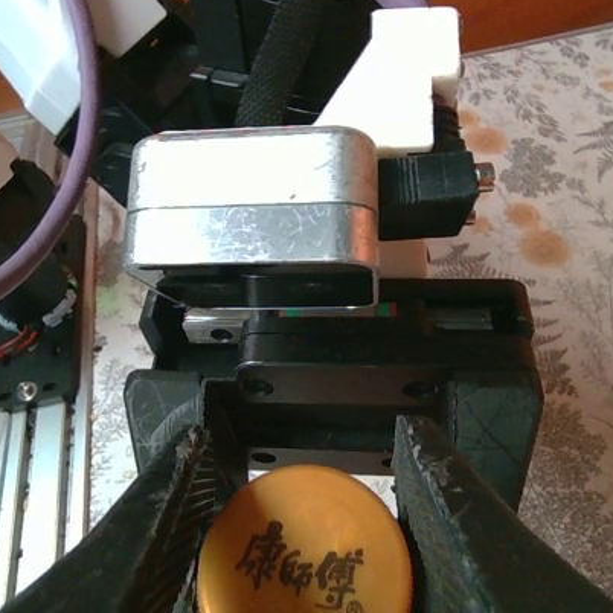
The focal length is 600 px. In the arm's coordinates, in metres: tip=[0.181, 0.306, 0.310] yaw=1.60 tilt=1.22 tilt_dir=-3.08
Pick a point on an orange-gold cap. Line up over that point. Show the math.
Orange-gold cap: at (305, 540)
Spot straight below the gripper: below the picture
Error right in the picture: about 0.002 m
Error up in the picture: about -0.017 m (measured in the arm's xy plane; from this camera angle, the point appears above the landing spot)
Picture right, in the arm's axes = (cos(yaw), sin(yaw)) = (cos(1.60), sin(1.60)) = (-0.029, 1.000)
Picture up, in the arm's axes = (-sin(yaw), cos(yaw)) = (-1.000, -0.029)
Move = error right * picture right + error up * picture up = 0.002 * (-0.029, 1.000) + (-0.017) * (-1.000, -0.029) = (0.017, 0.002) m
Goal = tip + move = (0.181, 0.306) + (0.017, 0.002) = (0.198, 0.308) m
Length of the move = sqrt(0.017^2 + 0.002^2) = 0.017 m
Lined up to begin with (within 0.02 m)? 0.017 < 0.02, so yes
